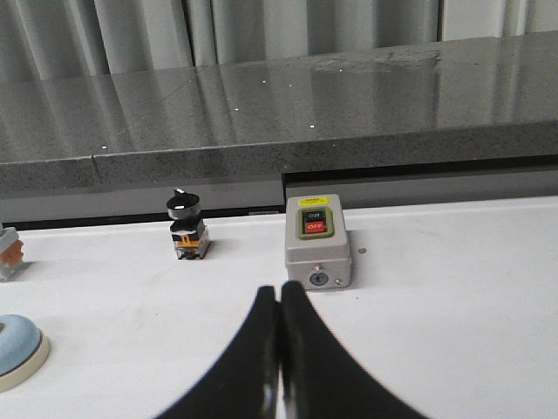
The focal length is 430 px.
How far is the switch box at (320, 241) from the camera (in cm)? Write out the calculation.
Real size: about 5.6 cm
Endpoints: (285, 244), (348, 240)
Size in pixels = sqrt((348 - 285)^2 + (244 - 240)^2) = 63 px
Distance from the camera = focal length * real size / size in pixels = 430 * 5.6 / 63 = 38.2 cm
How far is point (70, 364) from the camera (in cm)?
35.0
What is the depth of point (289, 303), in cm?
9.8
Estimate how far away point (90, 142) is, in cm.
56.2
